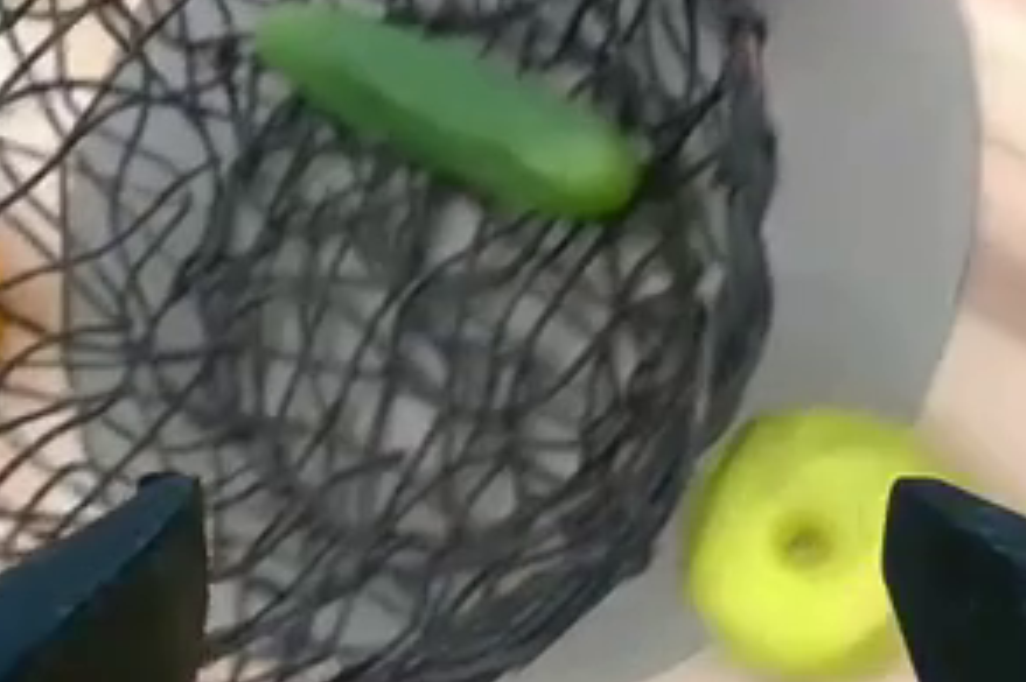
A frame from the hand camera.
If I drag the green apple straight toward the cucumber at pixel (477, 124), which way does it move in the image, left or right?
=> Left.
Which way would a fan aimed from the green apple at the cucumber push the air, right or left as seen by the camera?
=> Left.
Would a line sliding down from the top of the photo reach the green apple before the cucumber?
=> No.
